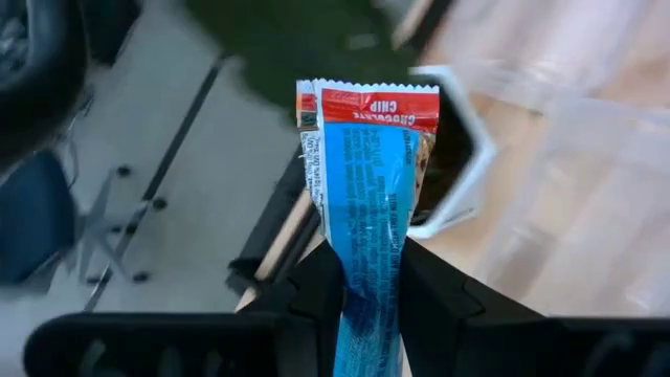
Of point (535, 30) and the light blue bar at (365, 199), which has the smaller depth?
The light blue bar at (365, 199)
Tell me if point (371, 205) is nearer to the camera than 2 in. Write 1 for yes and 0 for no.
0
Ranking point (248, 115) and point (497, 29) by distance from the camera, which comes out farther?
Point (248, 115)
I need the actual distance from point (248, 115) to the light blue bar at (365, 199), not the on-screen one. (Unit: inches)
63.0 in
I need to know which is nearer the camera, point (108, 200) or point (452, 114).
Point (452, 114)
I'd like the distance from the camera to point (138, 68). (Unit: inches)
77.7 in
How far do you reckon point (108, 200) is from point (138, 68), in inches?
31.0 in
